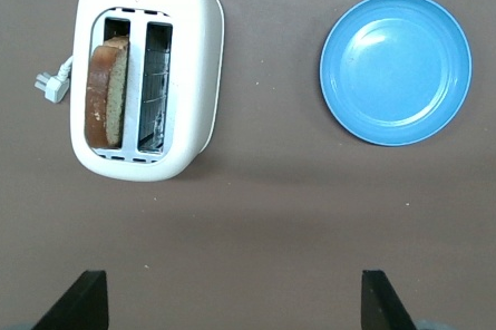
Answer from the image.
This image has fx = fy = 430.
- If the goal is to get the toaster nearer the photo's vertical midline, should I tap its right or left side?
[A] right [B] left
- B
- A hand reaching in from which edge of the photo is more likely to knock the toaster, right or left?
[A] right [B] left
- B
